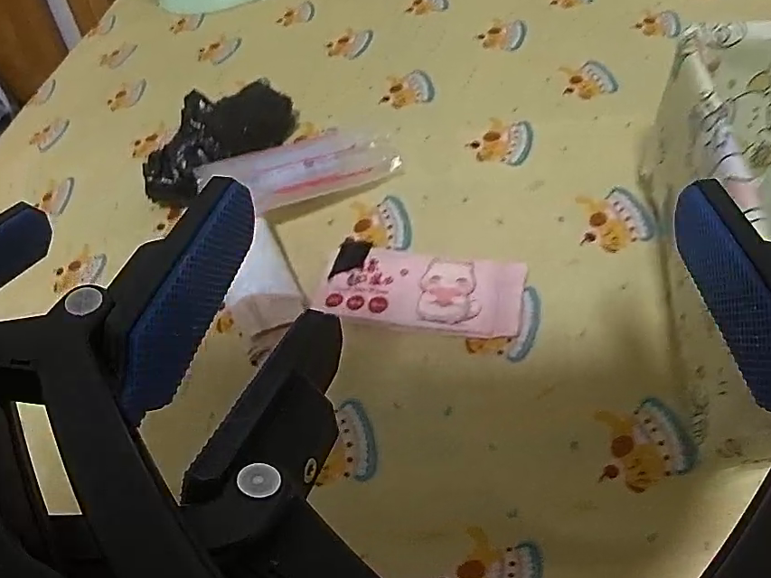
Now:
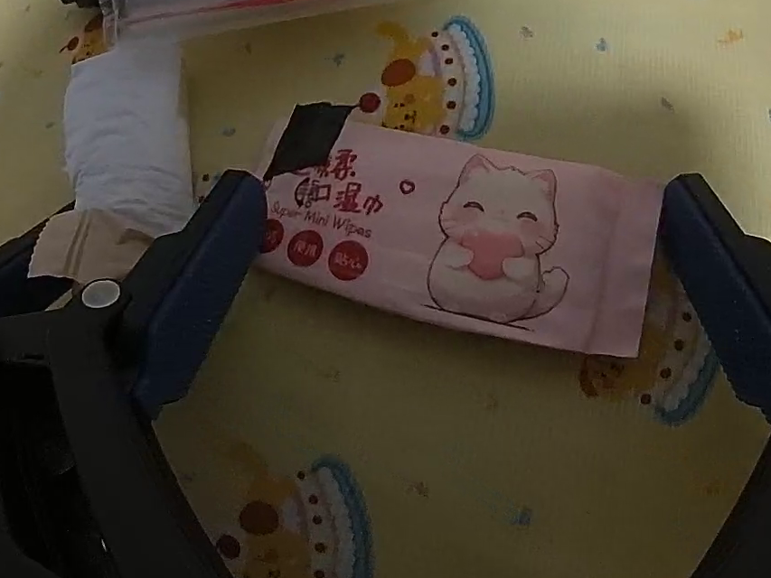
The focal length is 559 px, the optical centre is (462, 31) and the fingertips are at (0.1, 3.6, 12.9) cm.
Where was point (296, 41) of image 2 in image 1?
[308, 215]
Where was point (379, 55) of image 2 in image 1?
[351, 218]
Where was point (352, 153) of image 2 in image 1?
[376, 260]
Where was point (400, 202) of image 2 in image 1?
[401, 279]
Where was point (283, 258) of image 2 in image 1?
[344, 308]
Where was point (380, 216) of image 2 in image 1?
[392, 285]
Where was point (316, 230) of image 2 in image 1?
[360, 294]
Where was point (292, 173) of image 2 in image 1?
[344, 272]
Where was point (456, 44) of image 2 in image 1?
[390, 208]
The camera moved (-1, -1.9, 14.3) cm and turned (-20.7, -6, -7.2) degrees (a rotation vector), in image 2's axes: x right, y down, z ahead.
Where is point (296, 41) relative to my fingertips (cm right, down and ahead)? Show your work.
Same point in image 1: (308, 215)
Lens distortion: too large to triangulate
Depth by eye ≈ 15.3 cm
Right of the camera ≈ -4.7 cm
Down from the camera ≈ 0.3 cm
From the fingertips = (right, down, depth) - fingertips = (-4.7, 0.3, 15.3) - (0.1, 3.6, 12.9) = (-4.8, -3.3, 2.4) cm
Between the fingers? no
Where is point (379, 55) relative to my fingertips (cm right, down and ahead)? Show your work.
Same point in image 1: (351, 218)
Lens distortion: too large to triangulate
Depth by eye ≈ 14.8 cm
Right of the camera = (x - centre x) × depth / focal length = (379 - 462) × 14.8 / 559 = -2.2 cm
Down from the camera = (y - centre y) × depth / focal length = (55 - 31) × 14.8 / 559 = 0.6 cm
From the fingertips = (right, down, depth) - fingertips = (-2.2, 0.6, 14.8) - (0.1, 3.6, 12.9) = (-2.3, -3.0, 1.9) cm
Between the fingers? no
